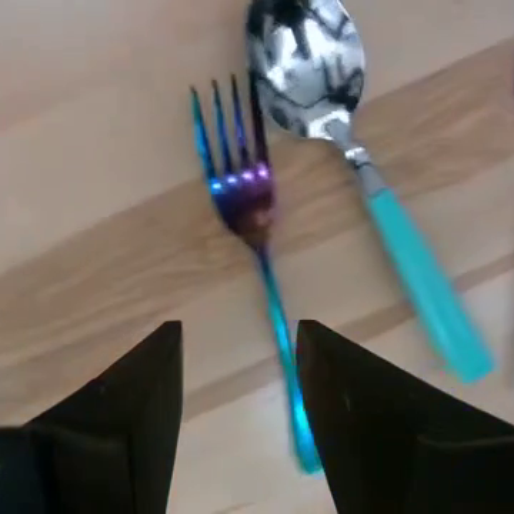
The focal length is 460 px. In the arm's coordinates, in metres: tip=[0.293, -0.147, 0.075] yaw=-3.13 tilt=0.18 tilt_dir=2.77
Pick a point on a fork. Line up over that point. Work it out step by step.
Fork: at (239, 183)
Going straight down, the gripper lands at: (190, 216)
Error right in the image ≈ 0.019 m
Error up in the image ≈ 0.016 m
Image right, in the arm's axes = (cos(yaw), sin(yaw)) = (cos(-3.13), sin(-3.13)) = (-1.000, -0.012)
Image up, in the arm's axes = (-sin(yaw), cos(yaw)) = (0.012, -1.000)
Move = error right × image right + error up × image up = 0.019 × (-1.000, -0.012) + 0.016 × (0.012, -1.000) = (-0.019, -0.016) m
Target = tip + move = (0.293, -0.147) + (-0.019, -0.016) = (0.274, -0.163) m
Length of the move = √((-0.019)² + (-0.016)²) = 0.025 m
Already lined up (within 0.02 m)? 0.025 ≥ 0.02, so no
